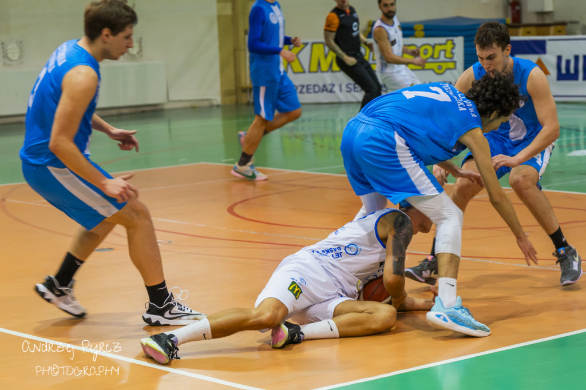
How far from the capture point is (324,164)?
19912 millimetres

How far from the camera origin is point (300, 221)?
13.4m

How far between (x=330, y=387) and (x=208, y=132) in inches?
837

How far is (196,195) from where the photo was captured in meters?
16.0

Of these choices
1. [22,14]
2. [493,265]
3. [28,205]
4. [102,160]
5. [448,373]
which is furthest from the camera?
[22,14]

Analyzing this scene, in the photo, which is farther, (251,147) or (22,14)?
(22,14)

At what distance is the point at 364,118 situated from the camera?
8.52 metres

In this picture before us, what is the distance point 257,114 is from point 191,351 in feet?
34.7

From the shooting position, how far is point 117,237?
12.7 metres

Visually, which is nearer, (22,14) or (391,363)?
(391,363)

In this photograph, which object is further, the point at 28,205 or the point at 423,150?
the point at 28,205

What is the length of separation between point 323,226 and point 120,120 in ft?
66.5

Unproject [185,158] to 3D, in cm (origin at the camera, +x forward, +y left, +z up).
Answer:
(2166, 151, 52)

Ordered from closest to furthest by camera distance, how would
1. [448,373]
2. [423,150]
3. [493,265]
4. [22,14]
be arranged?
[448,373], [423,150], [493,265], [22,14]

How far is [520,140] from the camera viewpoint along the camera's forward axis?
10180mm

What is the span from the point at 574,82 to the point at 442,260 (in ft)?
81.5

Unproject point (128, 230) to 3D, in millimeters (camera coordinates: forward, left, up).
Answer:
(8247, 882, -192)

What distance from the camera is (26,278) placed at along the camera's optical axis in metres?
10.2

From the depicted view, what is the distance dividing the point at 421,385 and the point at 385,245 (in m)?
1.83

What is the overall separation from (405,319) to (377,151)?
1.00 meters

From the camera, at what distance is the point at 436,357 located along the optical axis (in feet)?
23.5

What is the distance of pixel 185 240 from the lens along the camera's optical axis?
1227 cm

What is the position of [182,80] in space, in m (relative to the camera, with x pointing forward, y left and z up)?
(38.61, 2.76, 2.86)
